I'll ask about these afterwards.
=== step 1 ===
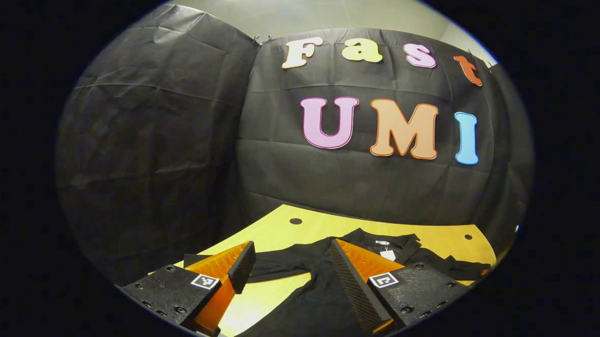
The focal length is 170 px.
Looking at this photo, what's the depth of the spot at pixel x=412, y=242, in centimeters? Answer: 36.1 cm.
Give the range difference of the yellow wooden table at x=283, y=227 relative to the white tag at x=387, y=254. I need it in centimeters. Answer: 17.3 cm.
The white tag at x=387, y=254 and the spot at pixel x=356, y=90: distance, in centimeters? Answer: 78.0 cm.
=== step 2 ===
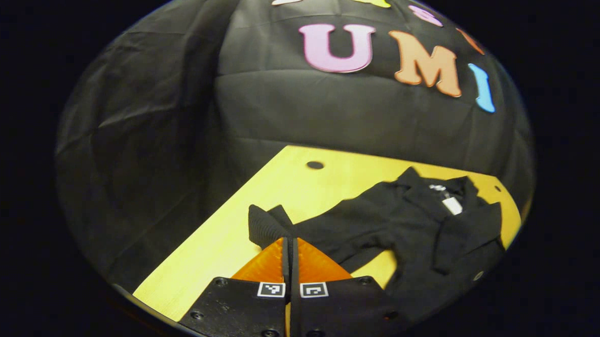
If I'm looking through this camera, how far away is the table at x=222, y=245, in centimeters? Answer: 18.0 cm.
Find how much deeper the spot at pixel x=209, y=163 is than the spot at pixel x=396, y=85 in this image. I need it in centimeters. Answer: 17.3 cm.
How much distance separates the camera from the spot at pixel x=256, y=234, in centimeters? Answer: 16.3 cm.
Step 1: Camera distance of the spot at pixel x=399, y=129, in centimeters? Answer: 59.3 cm.
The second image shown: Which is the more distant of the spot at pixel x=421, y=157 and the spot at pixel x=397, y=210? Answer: The spot at pixel x=421, y=157.
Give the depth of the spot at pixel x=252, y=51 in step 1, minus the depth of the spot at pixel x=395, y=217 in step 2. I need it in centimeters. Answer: 63.0 cm.
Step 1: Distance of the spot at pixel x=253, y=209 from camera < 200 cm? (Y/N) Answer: Y.
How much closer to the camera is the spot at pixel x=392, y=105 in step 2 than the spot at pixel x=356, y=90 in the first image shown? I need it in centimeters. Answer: 19.3 cm.
